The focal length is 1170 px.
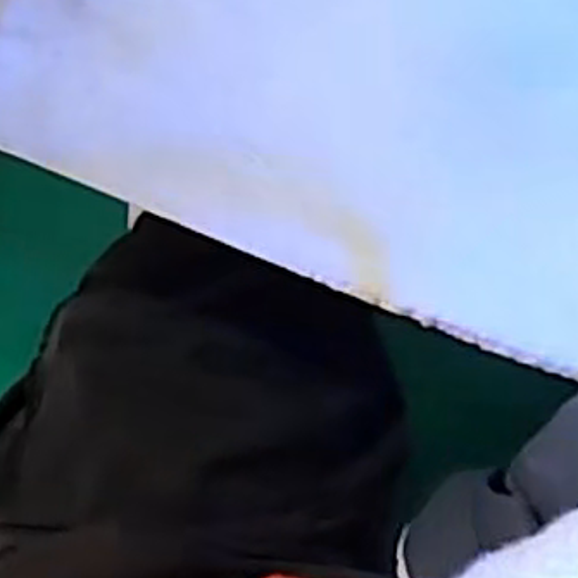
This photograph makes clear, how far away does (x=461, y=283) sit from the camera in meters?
0.388

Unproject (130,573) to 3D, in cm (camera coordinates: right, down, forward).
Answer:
(-6.4, 11.3, 48.2)

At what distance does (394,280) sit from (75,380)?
19.6 centimetres

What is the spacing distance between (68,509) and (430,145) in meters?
0.232

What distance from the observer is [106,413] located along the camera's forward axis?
0.510 metres

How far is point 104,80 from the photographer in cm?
38.9

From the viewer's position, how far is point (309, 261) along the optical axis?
15.08 inches

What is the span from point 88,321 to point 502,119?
23.5cm

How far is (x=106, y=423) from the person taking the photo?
507 millimetres

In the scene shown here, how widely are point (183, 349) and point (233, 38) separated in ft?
0.538

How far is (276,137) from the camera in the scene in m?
0.388

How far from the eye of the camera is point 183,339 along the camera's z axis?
1.678 feet

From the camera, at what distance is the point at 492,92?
0.385 metres

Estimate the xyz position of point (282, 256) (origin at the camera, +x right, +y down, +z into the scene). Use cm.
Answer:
(-0.2, -1.1, 38.3)

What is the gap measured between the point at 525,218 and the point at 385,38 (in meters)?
0.075

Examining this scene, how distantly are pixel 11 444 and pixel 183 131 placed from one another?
0.221m

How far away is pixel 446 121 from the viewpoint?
0.386 meters

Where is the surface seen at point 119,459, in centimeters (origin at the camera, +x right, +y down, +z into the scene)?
(-7.1, 7.1, 50.0)
